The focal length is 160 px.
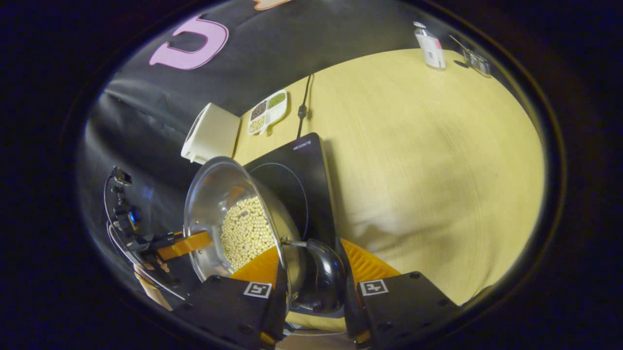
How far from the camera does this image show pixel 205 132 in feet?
1.234

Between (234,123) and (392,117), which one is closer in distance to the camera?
(392,117)

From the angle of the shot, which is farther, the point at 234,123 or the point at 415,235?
the point at 234,123

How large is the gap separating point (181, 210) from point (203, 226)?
43.2 centimetres

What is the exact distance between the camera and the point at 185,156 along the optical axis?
36.0 cm

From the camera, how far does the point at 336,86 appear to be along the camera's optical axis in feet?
1.081

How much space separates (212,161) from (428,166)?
328 mm

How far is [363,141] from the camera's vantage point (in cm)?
25.0

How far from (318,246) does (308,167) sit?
14.4cm

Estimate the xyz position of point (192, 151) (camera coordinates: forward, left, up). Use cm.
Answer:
(34.9, 35.2, 9.1)

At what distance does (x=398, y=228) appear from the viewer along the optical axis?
0.596 ft

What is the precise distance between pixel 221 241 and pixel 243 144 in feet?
1.093

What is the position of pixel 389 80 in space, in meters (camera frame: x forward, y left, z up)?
(0.256, -0.176, 0.256)

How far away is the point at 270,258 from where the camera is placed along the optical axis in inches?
4.04

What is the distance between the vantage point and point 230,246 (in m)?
0.238

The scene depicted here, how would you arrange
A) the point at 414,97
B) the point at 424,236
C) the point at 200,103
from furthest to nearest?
the point at 200,103 → the point at 414,97 → the point at 424,236

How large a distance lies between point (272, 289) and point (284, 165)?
211 millimetres

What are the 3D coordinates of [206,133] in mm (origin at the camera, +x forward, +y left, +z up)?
(379, 327, 161)

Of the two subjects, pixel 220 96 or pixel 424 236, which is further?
pixel 220 96

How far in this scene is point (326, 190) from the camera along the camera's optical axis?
20.2 centimetres

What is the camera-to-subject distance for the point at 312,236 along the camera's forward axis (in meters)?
0.189

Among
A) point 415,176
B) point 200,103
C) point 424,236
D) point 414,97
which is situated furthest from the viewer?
point 200,103

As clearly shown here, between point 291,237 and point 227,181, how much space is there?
0.174m
